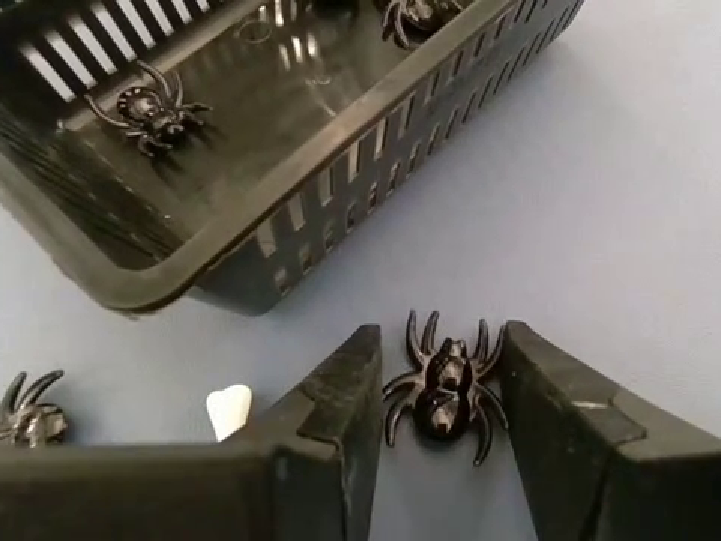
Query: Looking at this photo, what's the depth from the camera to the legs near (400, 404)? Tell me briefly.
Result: Depth: 103 millimetres.
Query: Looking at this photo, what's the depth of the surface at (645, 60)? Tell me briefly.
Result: Depth: 142 millimetres.
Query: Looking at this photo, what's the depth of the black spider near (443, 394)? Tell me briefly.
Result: Depth: 102 millimetres.
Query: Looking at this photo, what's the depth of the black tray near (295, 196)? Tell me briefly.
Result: Depth: 71 millimetres.
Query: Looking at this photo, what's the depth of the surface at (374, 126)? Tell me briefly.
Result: Depth: 81 millimetres.
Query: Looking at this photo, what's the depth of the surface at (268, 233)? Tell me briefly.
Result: Depth: 78 millimetres.
